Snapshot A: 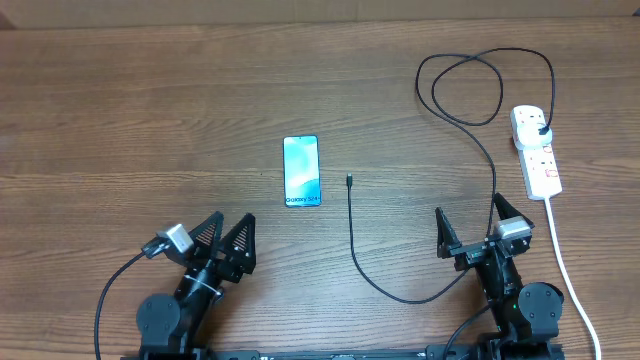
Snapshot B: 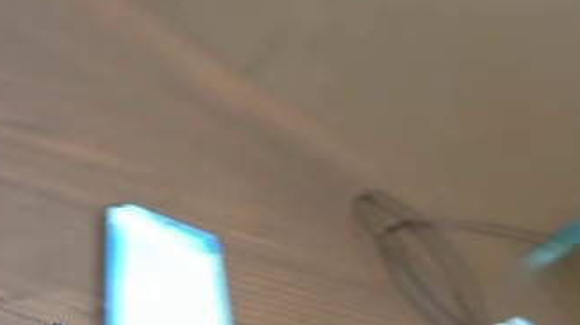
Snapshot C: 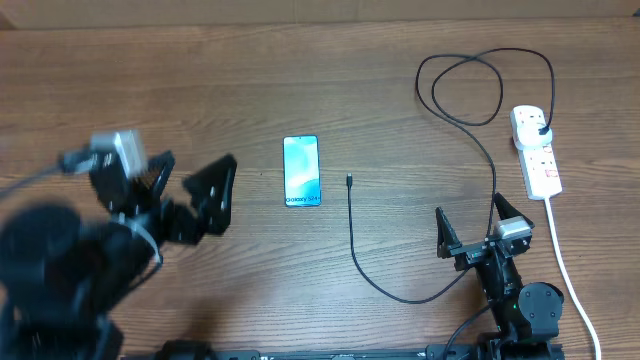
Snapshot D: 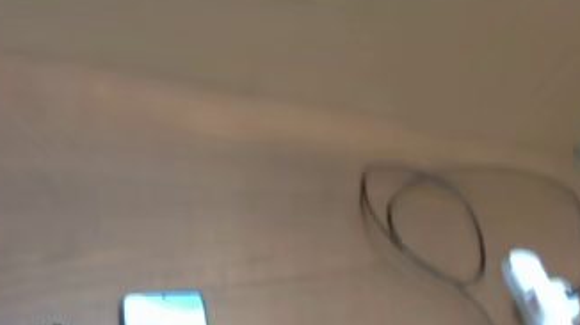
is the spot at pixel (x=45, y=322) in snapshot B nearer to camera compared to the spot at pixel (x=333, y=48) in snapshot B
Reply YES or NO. YES.
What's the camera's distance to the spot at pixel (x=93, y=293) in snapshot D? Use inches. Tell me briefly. Estimated at 20.9 inches.
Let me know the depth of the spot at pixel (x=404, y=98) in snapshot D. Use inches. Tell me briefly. About 33.9 inches.
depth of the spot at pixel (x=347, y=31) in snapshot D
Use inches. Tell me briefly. About 29.3 inches.
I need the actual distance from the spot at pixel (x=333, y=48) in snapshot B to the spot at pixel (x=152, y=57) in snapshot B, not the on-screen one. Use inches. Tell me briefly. They're about 9.1 inches apart.
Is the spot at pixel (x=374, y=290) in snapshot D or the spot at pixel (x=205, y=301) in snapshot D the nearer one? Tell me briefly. The spot at pixel (x=205, y=301) in snapshot D, it seems.
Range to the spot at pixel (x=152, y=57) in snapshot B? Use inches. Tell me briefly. 21.2 inches.
